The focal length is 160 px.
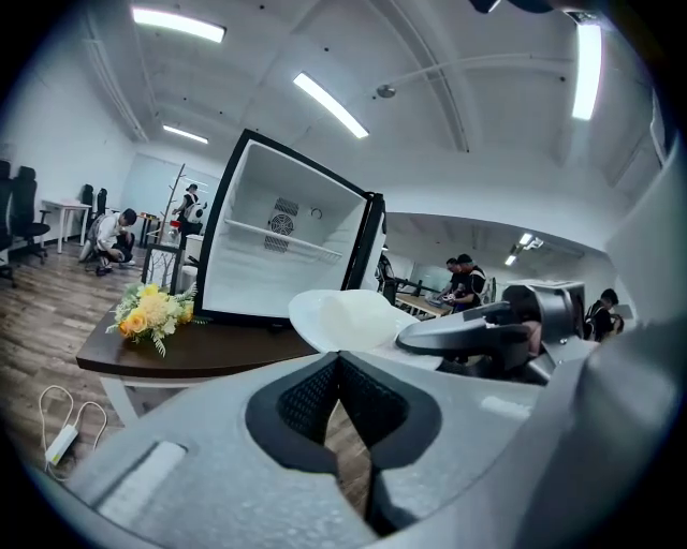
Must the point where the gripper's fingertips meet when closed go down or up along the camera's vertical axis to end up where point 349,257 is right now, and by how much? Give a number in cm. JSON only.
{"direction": "up", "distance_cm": 10.3}

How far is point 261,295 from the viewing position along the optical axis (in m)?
0.511

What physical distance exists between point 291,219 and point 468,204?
2614 mm

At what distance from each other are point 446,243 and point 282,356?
466.7 centimetres

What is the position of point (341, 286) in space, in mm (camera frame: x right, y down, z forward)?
(-1, 45, 527)

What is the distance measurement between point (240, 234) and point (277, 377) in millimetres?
569

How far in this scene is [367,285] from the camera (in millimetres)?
553

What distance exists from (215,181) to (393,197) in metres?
4.188

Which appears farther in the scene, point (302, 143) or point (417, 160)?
point (302, 143)

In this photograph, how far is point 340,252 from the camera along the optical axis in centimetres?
55.5

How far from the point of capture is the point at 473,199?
74.80 inches

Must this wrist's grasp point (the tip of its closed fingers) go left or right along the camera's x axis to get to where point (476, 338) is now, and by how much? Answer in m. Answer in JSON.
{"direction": "right", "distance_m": 0.090}

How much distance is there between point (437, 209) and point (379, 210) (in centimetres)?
240.4

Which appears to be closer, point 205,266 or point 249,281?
point 205,266

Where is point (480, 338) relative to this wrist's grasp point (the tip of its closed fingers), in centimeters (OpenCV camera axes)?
(9.3, -0.6, -1.7)

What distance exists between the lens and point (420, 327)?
0.127 metres

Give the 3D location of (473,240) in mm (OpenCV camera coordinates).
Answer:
(3403, -838, 3481)

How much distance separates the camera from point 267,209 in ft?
1.749

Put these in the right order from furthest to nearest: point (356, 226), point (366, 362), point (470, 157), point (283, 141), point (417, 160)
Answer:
point (283, 141) > point (417, 160) > point (470, 157) > point (356, 226) > point (366, 362)

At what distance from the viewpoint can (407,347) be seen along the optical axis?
0.411 feet

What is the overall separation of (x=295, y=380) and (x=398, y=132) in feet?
11.555

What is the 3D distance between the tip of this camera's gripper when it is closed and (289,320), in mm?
389

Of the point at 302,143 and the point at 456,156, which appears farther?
the point at 302,143

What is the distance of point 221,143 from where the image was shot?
275.8 centimetres

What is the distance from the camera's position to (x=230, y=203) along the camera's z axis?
1.084 feet

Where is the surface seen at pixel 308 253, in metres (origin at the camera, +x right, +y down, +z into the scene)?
(-0.140, -0.081, 0.664)

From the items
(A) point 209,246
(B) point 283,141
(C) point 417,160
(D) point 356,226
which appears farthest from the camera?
(B) point 283,141
